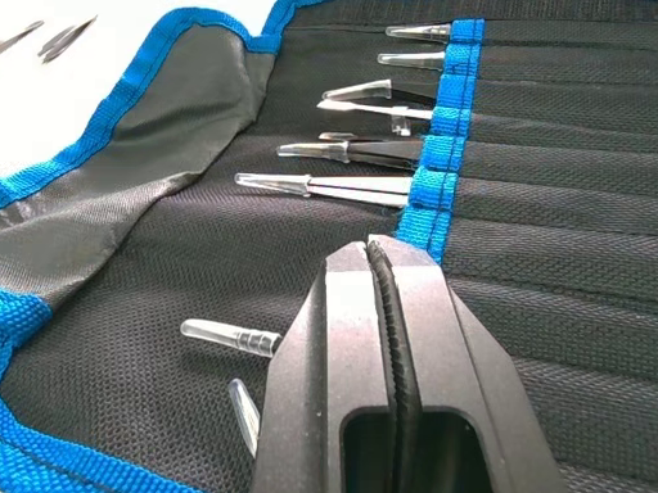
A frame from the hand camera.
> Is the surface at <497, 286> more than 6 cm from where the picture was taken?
Yes.
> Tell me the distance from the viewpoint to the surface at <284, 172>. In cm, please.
16.1 cm.
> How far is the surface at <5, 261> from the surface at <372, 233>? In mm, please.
101 mm.
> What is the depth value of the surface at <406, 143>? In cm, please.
15.7 cm.
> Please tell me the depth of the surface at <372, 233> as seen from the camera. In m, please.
0.133 m.
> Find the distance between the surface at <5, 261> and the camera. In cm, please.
13.6 cm.
